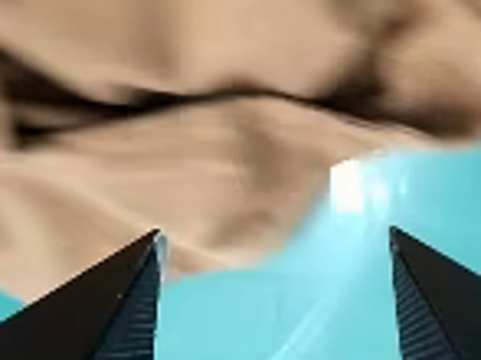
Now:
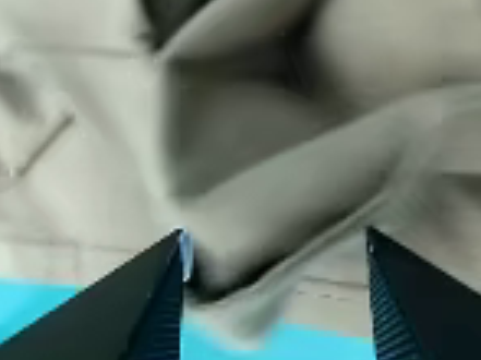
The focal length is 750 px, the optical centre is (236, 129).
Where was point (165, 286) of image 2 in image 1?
on the gripper
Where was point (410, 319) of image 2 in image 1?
on the gripper
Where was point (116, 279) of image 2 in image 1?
on the gripper
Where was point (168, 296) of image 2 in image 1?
on the gripper
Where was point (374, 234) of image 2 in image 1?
on the gripper
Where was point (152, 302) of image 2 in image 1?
on the gripper
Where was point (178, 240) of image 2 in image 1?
on the gripper
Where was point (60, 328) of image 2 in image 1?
on the gripper
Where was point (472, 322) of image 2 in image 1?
on the gripper
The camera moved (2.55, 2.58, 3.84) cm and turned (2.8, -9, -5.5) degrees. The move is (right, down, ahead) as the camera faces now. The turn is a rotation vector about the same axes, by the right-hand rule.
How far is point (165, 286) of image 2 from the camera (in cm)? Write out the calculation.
Same point in image 1: it moves with the camera, so can't triangulate
Depth ≈ 17.0 cm
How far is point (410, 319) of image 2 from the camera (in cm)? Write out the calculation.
Same point in image 1: it moves with the camera, so can't triangulate
Depth ≈ 15.0 cm
